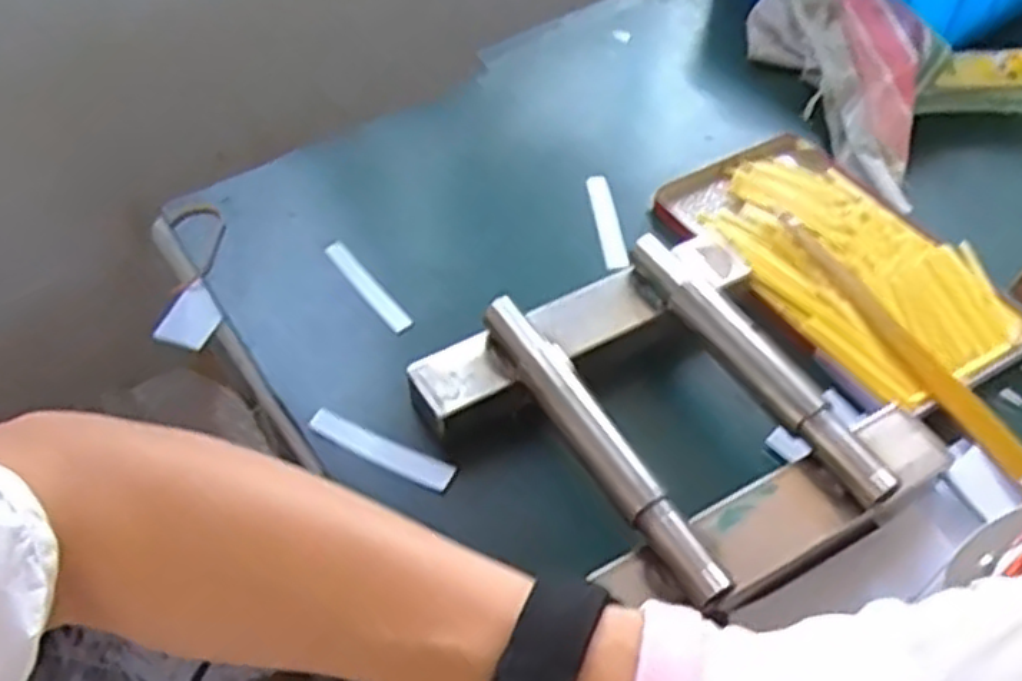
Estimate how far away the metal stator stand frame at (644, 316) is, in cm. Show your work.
Opposite edges: (495, 298), (796, 574)
Actual span ≈ 19.9 cm
Span in the image = √((796 - 495)² + (574 - 298)²) = 408 px
Focal length ≈ 910 px
Depth = focal length · actual span / span in the image = 910 · 19.9 / 408 = 44.4 cm
